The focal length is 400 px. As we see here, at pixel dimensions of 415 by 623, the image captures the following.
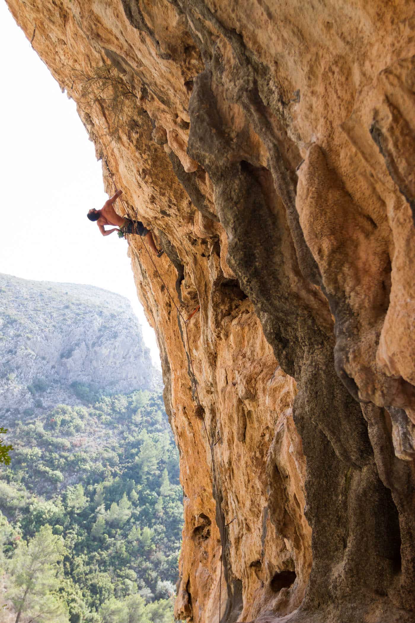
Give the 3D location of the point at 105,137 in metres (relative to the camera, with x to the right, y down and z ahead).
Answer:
(-1.88, -3.19, 7.32)

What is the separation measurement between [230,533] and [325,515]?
3.37 meters

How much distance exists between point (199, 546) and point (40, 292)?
6206 centimetres

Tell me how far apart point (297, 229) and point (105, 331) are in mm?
57929

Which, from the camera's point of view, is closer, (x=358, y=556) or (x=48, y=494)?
(x=358, y=556)

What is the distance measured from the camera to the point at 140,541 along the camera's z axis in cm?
3047

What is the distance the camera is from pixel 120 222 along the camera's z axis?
7.90 meters

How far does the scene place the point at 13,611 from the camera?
19.9m

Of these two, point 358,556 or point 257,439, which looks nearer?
point 358,556

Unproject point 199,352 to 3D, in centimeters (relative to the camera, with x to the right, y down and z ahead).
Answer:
(-15, 75, 732)

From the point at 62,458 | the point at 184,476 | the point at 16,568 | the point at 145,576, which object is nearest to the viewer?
the point at 184,476

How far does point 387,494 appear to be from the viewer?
2963mm

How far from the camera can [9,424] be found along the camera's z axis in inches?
1577

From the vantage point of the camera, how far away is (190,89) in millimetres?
3926

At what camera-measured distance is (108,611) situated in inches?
870

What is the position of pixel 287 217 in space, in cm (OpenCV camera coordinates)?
(57, -67, 282)

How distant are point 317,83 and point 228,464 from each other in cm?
510

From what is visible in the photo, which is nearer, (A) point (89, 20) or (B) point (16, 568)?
(A) point (89, 20)

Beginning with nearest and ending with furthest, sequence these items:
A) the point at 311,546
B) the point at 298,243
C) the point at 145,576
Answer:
1. the point at 298,243
2. the point at 311,546
3. the point at 145,576

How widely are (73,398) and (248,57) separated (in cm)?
5105

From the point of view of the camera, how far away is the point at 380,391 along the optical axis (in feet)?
6.95

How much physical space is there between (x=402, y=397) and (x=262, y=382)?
9.62ft

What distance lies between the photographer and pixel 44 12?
570 cm
